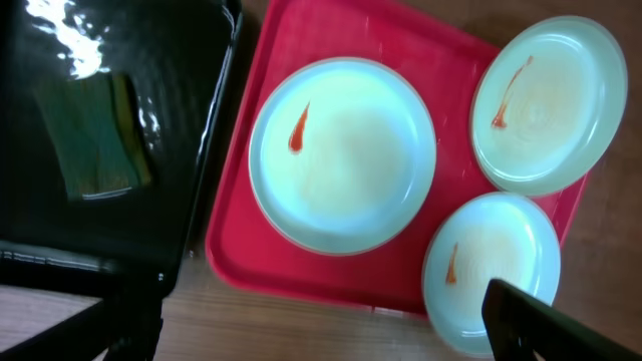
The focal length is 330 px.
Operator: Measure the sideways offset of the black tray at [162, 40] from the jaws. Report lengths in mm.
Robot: left 135 mm
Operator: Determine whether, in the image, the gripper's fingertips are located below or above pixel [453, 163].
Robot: below
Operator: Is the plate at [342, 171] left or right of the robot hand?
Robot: right
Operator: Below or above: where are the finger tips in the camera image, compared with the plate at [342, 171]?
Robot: below
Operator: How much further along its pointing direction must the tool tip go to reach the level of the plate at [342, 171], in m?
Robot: roughly 0.227 m
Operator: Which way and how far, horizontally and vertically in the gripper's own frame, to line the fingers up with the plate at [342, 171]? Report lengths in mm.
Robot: right 20 mm / down 64 mm
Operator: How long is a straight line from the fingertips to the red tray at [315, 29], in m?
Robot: roughly 0.269 m
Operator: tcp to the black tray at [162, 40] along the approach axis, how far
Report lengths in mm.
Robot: roughly 225 mm
